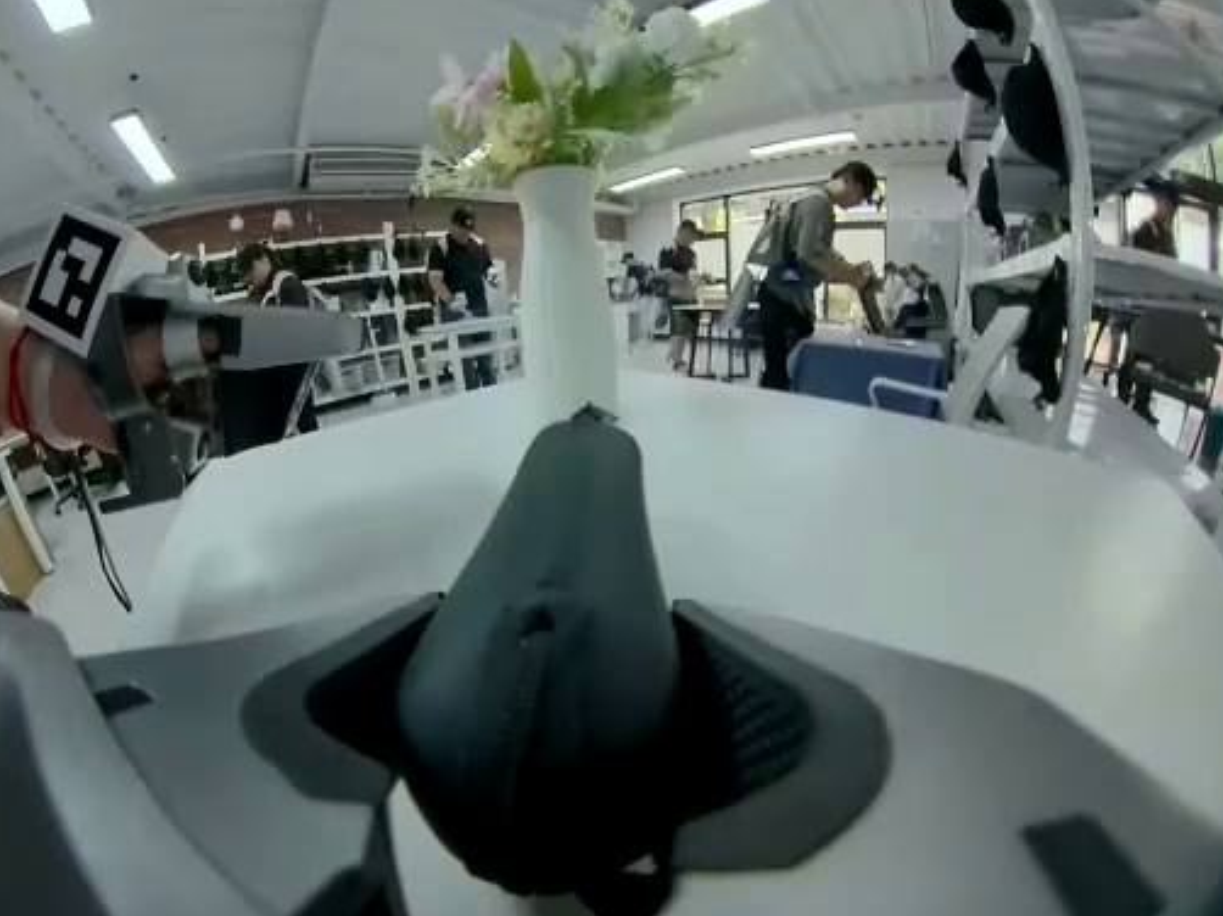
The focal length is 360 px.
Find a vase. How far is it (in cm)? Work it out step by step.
Pixel: (568, 337)
Edges: (521, 295), (606, 289)
Size in pixels = √((606 − 521)² + (295 − 289)²) = 85 px
True size ≈ 7.4 cm
Depth = focal length × true size / size in pixels = 360 × 7.4 / 85 = 31.3 cm
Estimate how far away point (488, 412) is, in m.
0.433
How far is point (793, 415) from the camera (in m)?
0.341
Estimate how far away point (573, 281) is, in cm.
29.9
